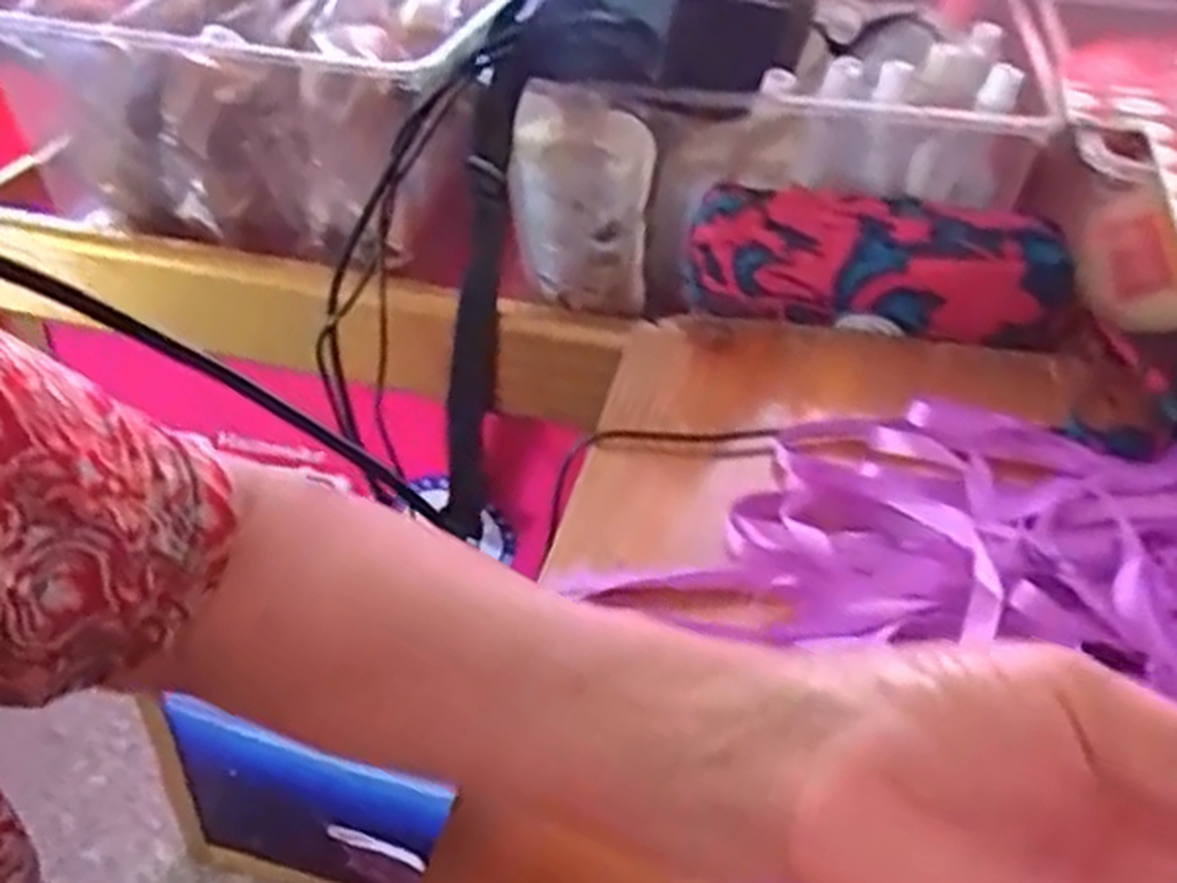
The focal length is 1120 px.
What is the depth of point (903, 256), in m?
0.537
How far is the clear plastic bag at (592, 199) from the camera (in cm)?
62.7
